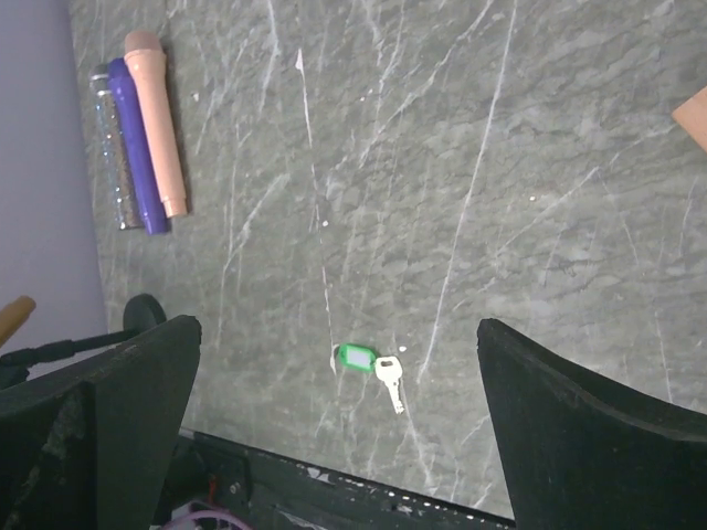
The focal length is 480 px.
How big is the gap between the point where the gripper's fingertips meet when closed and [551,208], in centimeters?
24.7

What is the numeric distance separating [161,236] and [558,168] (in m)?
0.529

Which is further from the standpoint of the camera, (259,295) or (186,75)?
(186,75)

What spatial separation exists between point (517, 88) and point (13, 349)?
2.601ft

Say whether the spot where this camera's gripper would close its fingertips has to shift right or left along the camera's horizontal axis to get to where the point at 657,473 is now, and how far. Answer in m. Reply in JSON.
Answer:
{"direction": "right", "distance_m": 0.043}

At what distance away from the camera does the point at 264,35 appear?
0.503 m

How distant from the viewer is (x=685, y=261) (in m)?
0.293

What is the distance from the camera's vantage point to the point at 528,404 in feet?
0.339

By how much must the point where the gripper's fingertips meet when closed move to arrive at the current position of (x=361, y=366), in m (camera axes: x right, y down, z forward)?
(0.013, 0.078, 0.308)

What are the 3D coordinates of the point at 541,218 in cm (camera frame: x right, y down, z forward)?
(13.6, -3.4, 34.4)

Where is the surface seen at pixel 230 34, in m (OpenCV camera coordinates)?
(-0.139, -0.259, 0.536)

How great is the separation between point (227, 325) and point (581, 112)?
0.448 metres

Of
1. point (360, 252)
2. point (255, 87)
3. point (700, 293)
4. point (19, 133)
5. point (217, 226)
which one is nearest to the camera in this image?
point (700, 293)

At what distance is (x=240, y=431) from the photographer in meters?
0.596

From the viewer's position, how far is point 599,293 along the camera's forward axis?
0.325 m

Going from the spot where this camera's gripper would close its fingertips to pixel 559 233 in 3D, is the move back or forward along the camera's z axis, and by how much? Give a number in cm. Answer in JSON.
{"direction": "forward", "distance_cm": 18.9}

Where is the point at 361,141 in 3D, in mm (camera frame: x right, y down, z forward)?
(7, -112, 437)

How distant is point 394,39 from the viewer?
1.331 ft

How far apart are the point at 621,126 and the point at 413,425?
0.291 meters

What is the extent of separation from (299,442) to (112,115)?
49.9 centimetres

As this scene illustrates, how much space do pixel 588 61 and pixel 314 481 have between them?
1.533 feet

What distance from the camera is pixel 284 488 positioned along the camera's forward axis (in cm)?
54.9

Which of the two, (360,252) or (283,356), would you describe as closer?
(360,252)

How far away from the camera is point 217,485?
0.623 meters

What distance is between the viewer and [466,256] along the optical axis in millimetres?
384

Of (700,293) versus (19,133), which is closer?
(700,293)

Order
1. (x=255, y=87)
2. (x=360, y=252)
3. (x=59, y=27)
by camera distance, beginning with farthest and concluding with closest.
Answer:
1. (x=59, y=27)
2. (x=255, y=87)
3. (x=360, y=252)
